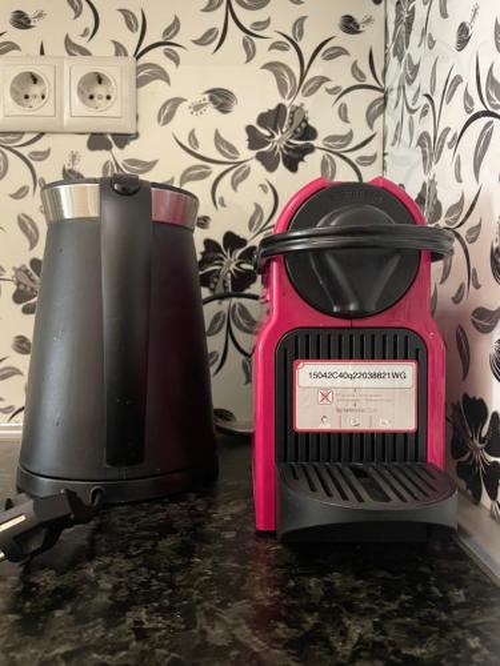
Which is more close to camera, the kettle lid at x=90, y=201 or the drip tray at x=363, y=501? The drip tray.
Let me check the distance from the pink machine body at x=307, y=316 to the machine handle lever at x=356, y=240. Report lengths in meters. 0.066 m.
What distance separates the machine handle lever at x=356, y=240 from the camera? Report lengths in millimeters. 486 mm.
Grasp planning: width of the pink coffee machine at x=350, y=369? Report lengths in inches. 4.8 in.
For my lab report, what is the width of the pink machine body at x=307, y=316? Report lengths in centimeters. 12.3 cm.
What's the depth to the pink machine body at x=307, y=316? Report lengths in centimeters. 52.5 cm.
